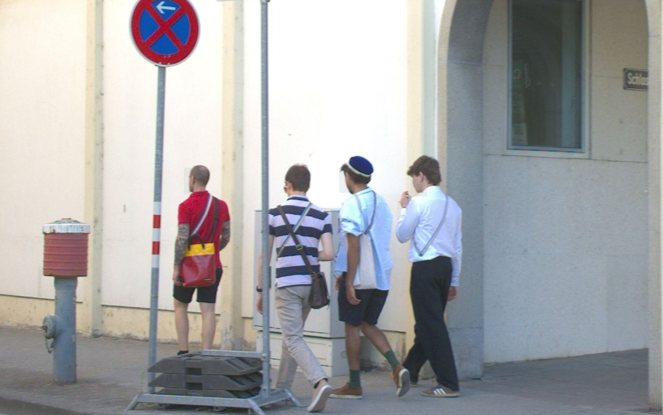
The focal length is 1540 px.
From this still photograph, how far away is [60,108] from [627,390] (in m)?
8.65

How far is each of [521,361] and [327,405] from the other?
2.99m

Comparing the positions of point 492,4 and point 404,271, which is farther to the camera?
point 492,4

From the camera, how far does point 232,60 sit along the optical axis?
15178 mm

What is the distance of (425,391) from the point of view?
11367 mm

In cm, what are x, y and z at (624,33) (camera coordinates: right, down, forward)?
(275, -162, 1443)

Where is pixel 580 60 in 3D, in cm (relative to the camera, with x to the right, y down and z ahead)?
(236, -138, 1459)

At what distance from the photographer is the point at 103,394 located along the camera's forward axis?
12.5m

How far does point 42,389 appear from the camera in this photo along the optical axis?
1298cm

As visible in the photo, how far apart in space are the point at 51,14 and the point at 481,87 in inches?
295

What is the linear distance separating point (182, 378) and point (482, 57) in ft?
12.3

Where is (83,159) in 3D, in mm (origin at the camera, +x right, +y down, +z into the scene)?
(-2846, -549, 17768)

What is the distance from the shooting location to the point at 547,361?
13.9 metres

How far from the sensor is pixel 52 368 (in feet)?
47.3

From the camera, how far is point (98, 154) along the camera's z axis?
17.3 meters

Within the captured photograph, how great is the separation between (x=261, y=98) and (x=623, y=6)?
3562 mm

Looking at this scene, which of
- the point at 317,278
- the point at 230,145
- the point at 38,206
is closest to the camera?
the point at 317,278

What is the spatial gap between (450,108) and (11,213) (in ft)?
27.3

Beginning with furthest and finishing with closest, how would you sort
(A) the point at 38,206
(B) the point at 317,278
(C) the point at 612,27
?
(A) the point at 38,206
(C) the point at 612,27
(B) the point at 317,278

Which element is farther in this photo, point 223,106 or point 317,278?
point 223,106

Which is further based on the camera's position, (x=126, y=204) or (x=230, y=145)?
(x=126, y=204)

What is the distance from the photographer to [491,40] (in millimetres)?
12698

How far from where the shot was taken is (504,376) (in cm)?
1281
